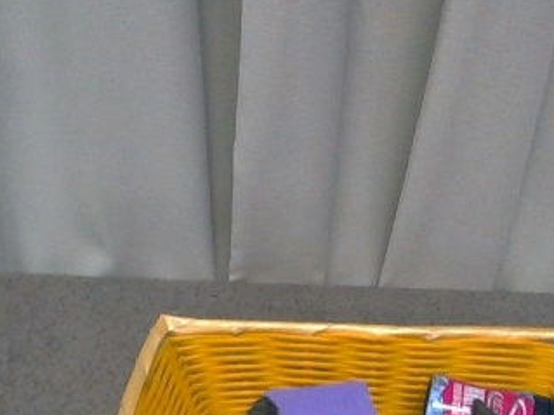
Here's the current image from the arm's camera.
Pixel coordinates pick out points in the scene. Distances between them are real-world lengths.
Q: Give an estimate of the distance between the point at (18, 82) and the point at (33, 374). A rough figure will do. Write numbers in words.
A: Twenty-one centimetres.
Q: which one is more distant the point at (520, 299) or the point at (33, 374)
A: The point at (520, 299).
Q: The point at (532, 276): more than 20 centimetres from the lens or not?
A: Yes.
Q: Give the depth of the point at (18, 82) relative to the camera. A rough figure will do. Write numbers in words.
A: Fifty-one centimetres.
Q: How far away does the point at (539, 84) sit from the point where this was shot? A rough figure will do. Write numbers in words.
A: Forty-eight centimetres.
